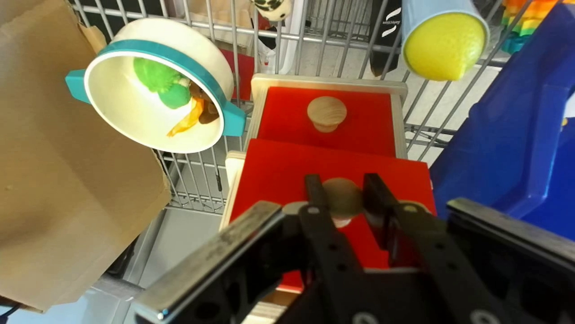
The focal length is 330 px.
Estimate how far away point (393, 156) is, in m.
0.275
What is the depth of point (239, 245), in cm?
10.4
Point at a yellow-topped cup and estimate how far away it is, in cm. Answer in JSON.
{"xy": [446, 29], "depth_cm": 18.4}
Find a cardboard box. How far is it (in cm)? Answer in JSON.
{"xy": [84, 191], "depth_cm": 38.1}
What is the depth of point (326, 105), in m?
0.281
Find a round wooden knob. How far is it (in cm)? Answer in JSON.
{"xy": [326, 107], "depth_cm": 28.0}
